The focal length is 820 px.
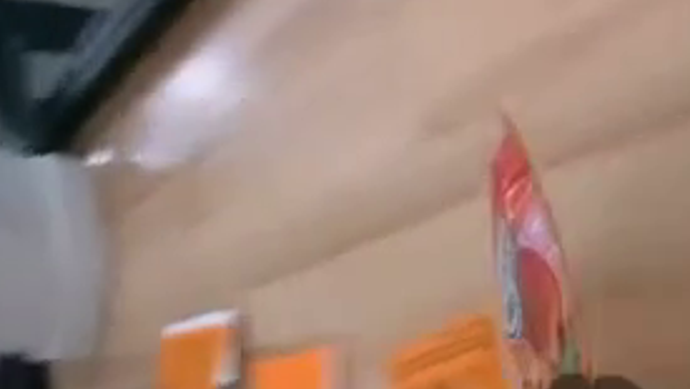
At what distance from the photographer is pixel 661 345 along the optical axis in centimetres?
16.2

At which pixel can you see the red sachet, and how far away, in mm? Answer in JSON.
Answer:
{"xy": [523, 269], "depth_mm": 143}

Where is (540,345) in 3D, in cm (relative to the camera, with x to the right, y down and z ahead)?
(3.3, 2.6, 13.5)

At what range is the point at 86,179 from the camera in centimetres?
51.1

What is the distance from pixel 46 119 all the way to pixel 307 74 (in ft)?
0.932

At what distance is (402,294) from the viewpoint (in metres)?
0.244

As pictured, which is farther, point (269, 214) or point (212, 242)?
point (212, 242)

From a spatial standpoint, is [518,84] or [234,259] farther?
[234,259]

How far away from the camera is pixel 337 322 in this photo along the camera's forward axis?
27.7 centimetres

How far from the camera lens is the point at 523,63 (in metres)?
0.203

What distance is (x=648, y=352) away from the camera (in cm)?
16.4

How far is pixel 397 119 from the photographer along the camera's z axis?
0.250m

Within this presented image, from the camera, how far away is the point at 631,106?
0.172 m

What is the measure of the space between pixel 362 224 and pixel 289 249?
50 mm

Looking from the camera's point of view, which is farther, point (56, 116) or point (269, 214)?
point (56, 116)

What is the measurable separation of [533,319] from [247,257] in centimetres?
21.1

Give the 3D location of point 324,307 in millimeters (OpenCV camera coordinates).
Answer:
(-6, 39, 284)

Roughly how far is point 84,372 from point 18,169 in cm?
12.8
